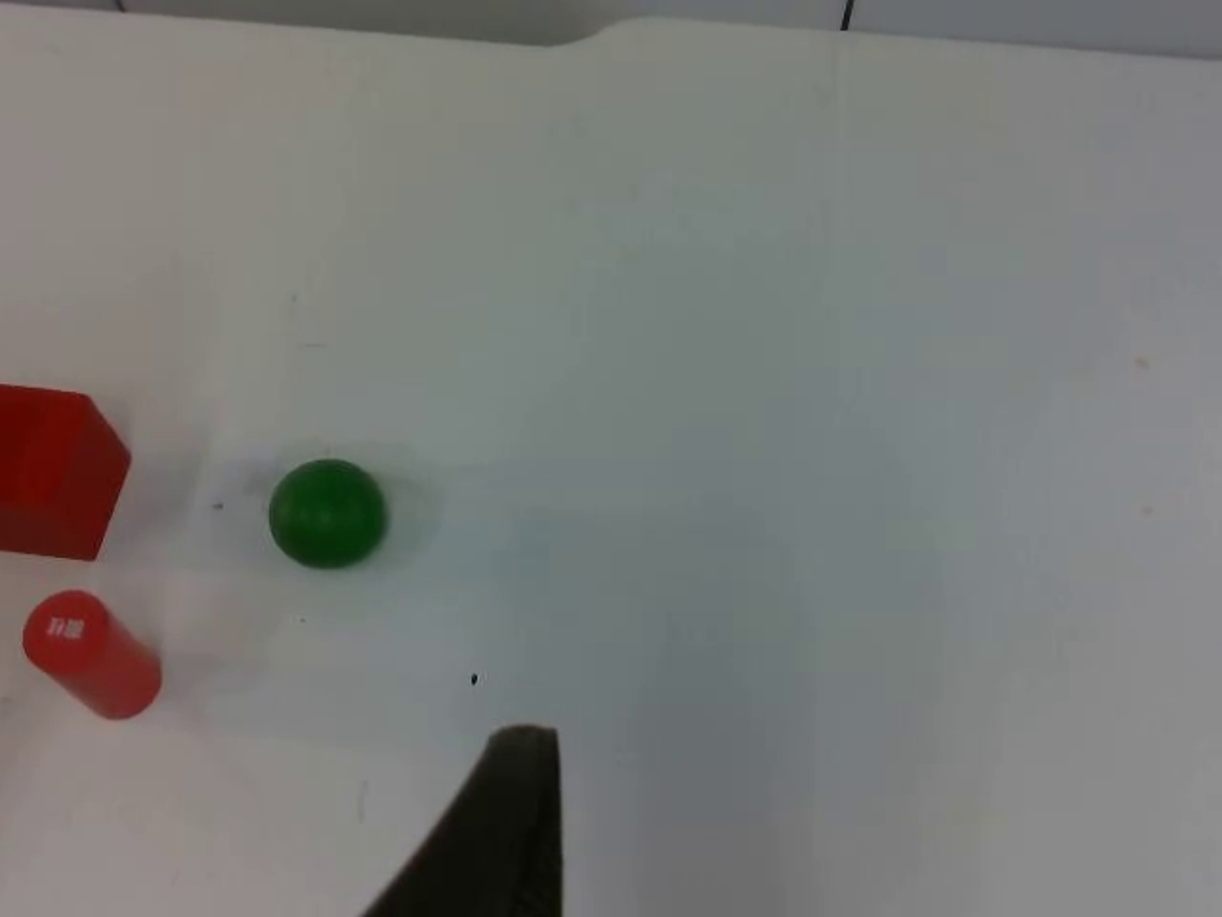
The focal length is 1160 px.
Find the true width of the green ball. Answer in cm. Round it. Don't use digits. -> four centimetres
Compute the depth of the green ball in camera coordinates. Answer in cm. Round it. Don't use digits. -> forty-four centimetres
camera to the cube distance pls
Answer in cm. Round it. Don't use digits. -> forty-three centimetres
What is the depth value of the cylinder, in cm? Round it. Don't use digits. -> thirty-nine centimetres
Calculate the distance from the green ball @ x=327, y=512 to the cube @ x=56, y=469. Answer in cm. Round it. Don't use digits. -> ten centimetres
